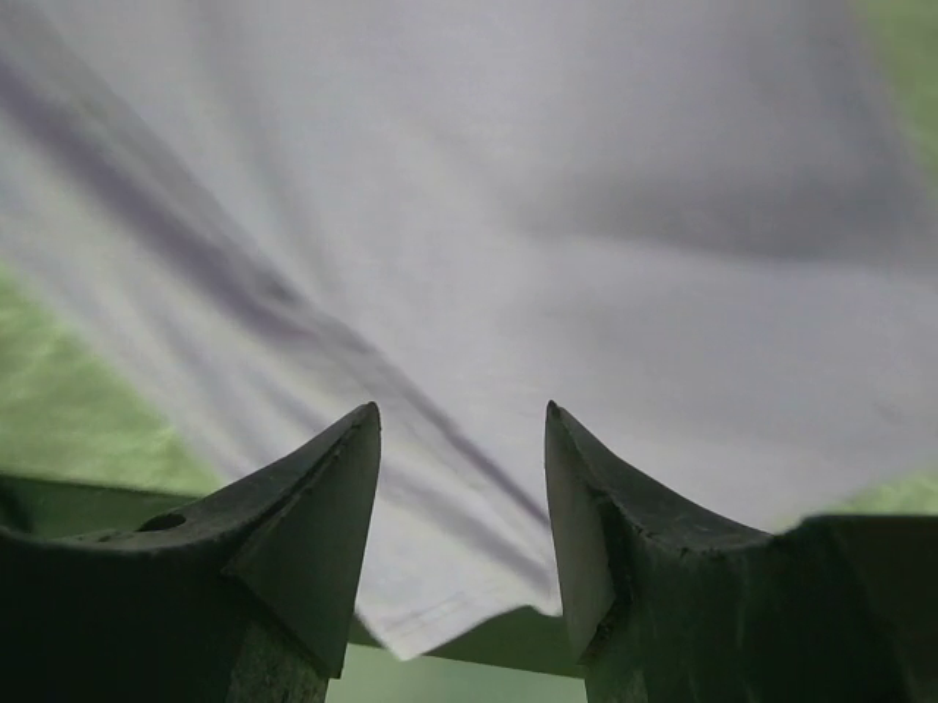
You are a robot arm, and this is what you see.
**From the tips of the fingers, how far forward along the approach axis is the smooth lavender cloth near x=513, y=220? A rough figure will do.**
86 mm

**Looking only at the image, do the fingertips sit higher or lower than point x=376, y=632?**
higher

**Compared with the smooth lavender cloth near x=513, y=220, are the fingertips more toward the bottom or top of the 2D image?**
bottom

